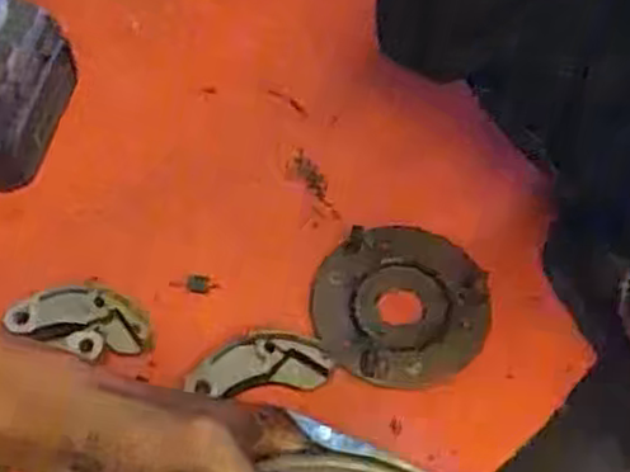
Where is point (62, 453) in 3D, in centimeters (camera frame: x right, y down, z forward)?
(-9.7, 8.4, 34.6)

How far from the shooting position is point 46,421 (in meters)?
0.348

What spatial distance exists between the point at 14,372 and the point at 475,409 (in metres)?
0.272

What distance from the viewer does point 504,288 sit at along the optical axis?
21.71 inches

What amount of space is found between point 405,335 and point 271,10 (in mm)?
283

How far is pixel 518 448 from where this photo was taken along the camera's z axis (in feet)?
1.661

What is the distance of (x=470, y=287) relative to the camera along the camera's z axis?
550mm

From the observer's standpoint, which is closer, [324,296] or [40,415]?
[40,415]

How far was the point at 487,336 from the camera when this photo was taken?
0.537 meters

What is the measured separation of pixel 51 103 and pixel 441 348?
1.004 feet

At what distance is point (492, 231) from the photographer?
56.3 centimetres

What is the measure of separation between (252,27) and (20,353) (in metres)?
0.382

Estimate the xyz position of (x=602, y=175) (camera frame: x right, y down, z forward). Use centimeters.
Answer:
(15.2, -3.2, 46.5)

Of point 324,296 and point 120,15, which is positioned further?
point 120,15

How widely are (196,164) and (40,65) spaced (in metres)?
0.118

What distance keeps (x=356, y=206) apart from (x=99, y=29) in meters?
0.245

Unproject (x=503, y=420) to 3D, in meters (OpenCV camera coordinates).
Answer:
(0.109, 0.107, 0.512)

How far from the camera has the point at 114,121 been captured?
634 millimetres

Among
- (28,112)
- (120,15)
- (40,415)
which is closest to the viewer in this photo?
(40,415)

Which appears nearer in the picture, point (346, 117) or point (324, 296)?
point (324, 296)

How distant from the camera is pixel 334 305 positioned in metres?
0.557

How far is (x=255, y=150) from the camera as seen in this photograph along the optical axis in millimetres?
611

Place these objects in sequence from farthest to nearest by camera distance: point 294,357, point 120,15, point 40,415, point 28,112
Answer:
point 120,15, point 28,112, point 294,357, point 40,415
